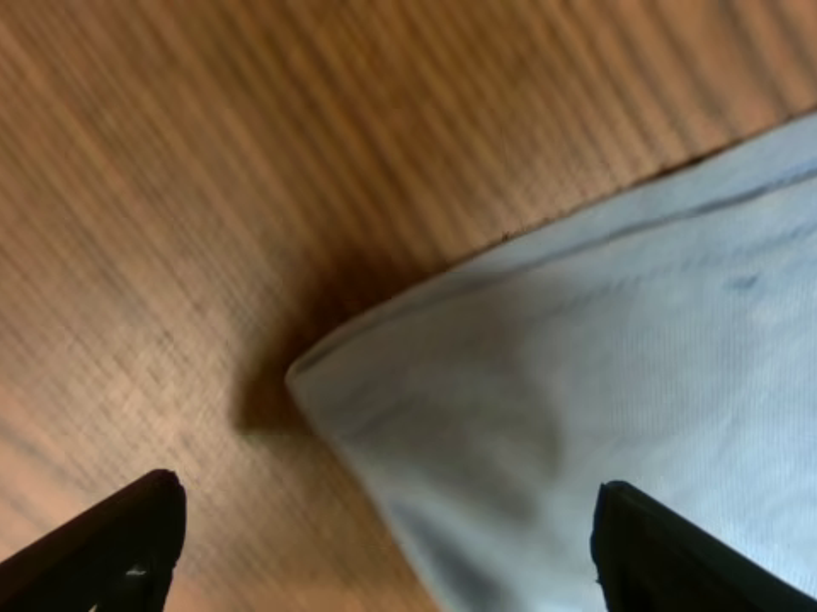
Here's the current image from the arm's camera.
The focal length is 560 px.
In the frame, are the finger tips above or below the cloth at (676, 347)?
below
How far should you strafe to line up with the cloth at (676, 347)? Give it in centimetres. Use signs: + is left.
-5.5
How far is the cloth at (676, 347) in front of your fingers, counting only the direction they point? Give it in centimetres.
2.1
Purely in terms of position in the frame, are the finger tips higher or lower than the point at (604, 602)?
higher
